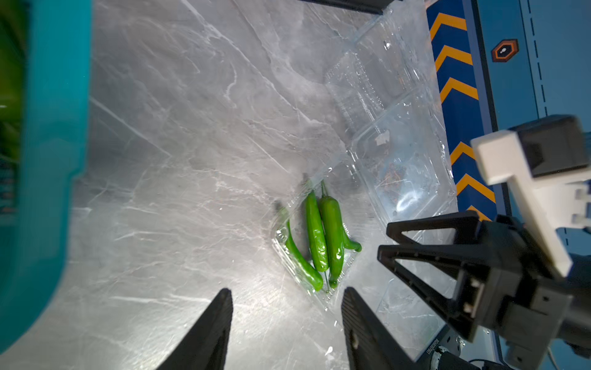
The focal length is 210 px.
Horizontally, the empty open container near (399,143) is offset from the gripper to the right.
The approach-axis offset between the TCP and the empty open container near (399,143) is 32.3 centimeters.
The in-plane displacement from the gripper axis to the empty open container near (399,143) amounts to 21.2 centimeters right and 3.0 centimeters down.
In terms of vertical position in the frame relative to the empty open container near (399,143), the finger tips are further down.
